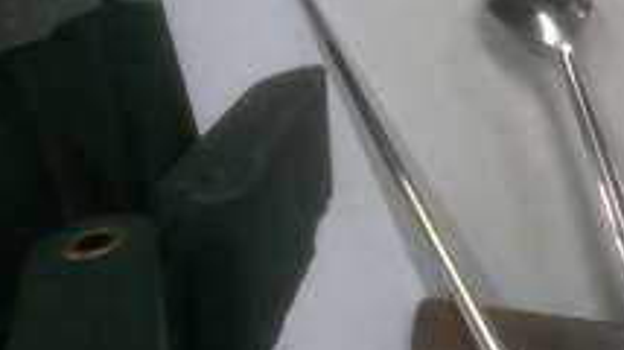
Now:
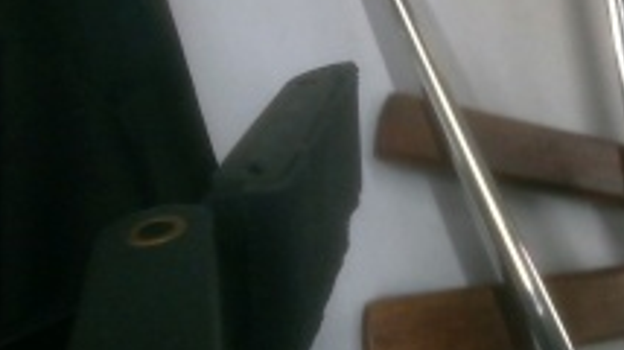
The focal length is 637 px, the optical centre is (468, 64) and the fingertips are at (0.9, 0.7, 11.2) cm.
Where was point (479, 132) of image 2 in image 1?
[502, 328]
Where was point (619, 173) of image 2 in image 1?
out of view
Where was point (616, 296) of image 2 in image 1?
out of view
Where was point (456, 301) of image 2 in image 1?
out of view
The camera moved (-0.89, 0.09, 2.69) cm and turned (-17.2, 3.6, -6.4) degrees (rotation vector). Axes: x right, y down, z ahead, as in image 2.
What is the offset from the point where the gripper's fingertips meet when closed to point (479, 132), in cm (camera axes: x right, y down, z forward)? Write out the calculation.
Match in image 1: (502, 328)
Lens distortion: small
With the camera's turn undone = (502, 328) rotated by (17.2, -3.6, 6.4) degrees = (443, 123)
Parallax in x = 443 - 479 = -36 px
Pixels from centre = 443 - 468 = -25 px
Depth = (focal length * move right - pixels from centre * move ahead) / parallax = (637 * (-0.89) - (-25) * 2.69) / (-36) = (-566.93 - (-67.25)) / (-36) = -499.68 / (-36) = 13.9 cm
Right of the camera = (x - centre x) * depth / focal length = (479 - 468) * 13.9 / 637 = 0.2 cm
Down from the camera = (y - centre y) * depth / focal length = (132 - 64) * 13.9 / 637 = 1.5 cm
Offset = (right, down, depth) - fingertips = (0.2, 1.5, 13.9) - (0.9, 0.7, 11.2) = (-0.7, 0.8, 2.7) cm
Between the fingers? no
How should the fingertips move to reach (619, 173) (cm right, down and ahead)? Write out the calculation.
Match in image 1: out of view, so can't triangulate
Depth: about 14.2 cm
Right of the camera = (x - centre x) * depth / focal length = (619 - 468) * 14.2 / 637 = 3.4 cm
Down from the camera = (y - centre y) * depth / focal length = (173 - 64) * 14.2 / 637 = 2.4 cm
Offset = (right, down, depth) - fingertips = (3.4, 2.4, 14.2) - (0.9, 0.7, 11.2) = (2.5, 1.7, 3.0) cm
Between the fingers? no
